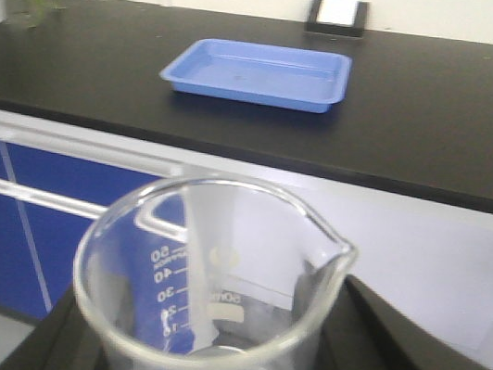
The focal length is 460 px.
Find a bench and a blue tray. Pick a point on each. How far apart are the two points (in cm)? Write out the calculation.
Bench: at (436, 101), depth ≈ 84.8 cm
Blue tray: at (259, 75), depth ≈ 92.9 cm
Difference in the image plane ≈ 32.4 cm
Depth difference = 92.9 - 84.8 = 8.1 cm
Total distance = √(difference in the image plane² + depth difference²) = √(32.4² + 8.1²) = 33.4 cm
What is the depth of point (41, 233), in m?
1.028
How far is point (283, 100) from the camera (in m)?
0.785
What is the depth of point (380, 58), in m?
1.028
